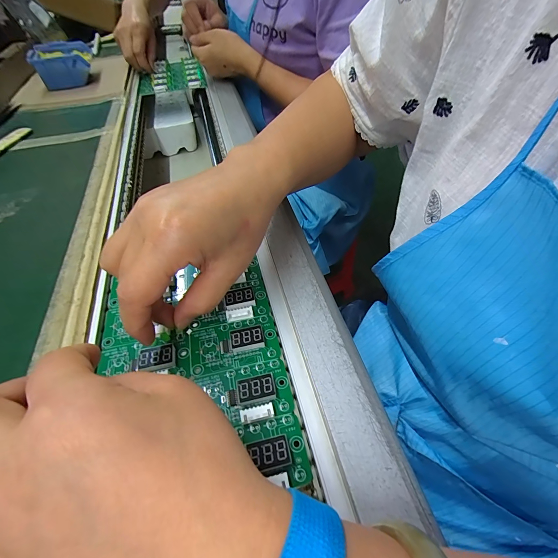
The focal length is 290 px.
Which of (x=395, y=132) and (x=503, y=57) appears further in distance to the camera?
(x=395, y=132)

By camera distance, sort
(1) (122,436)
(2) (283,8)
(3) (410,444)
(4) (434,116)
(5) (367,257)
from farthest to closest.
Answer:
(5) (367,257)
(2) (283,8)
(3) (410,444)
(4) (434,116)
(1) (122,436)

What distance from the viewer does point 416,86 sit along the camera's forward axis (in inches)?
9.34

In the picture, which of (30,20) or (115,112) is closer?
(115,112)

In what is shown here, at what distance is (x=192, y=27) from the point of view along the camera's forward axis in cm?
54.8

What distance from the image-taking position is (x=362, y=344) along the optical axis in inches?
13.27

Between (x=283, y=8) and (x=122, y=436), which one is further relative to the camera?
(x=283, y=8)

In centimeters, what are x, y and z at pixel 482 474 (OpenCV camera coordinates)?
(17.2, 16.6, 24.8)

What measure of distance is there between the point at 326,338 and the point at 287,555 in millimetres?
126

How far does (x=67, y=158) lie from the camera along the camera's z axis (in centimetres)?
38.8

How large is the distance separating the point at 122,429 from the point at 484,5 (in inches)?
11.31

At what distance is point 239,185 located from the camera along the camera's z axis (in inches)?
7.19

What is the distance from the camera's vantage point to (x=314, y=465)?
0.166 m

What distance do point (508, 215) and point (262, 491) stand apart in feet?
0.572

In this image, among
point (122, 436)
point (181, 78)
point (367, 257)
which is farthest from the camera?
point (367, 257)

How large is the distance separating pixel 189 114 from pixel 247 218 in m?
0.568

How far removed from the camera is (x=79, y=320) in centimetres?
21.4

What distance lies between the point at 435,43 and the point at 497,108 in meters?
0.077

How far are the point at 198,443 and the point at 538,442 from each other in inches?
7.97

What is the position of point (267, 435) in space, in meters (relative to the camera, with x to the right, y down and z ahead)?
(-0.007, 0.092, 0.173)

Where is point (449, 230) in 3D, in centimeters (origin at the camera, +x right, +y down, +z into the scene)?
(10.5, -3.0, 18.1)

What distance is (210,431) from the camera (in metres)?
0.109

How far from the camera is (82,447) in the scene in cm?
8.8
